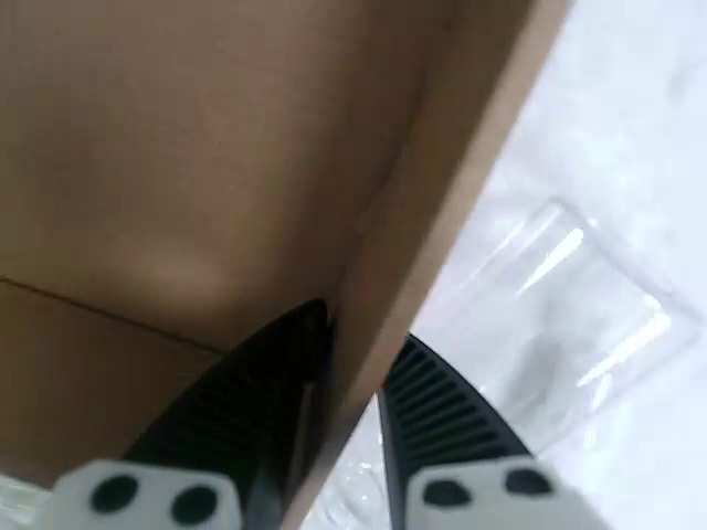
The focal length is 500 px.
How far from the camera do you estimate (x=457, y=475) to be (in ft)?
0.262

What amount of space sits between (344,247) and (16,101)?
10.2cm

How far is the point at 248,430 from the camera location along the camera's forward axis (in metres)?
0.093

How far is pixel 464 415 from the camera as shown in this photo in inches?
3.76

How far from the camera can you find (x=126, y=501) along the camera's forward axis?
0.245ft

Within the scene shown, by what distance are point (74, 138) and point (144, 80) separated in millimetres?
28

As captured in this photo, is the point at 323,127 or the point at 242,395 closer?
the point at 242,395

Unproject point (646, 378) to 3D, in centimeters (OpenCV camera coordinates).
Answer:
(10.1, 4.0, 17.9)

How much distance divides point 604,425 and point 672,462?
0.031 meters

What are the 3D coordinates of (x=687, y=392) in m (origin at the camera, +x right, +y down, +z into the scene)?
(0.116, 0.046, 0.180)

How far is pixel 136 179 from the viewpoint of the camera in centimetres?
15.0

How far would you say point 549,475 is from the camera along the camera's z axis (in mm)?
80

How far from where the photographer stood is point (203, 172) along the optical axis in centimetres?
14.8

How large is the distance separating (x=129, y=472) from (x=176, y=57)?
0.353 ft

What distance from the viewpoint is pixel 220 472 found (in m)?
0.084

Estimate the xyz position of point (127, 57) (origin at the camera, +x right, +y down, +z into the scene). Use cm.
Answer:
(-6.4, -5.7, 13.6)

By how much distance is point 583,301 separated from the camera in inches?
6.69

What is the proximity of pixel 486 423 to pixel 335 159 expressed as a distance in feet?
0.283

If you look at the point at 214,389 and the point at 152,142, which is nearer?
the point at 214,389

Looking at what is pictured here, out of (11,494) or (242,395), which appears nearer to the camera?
(242,395)
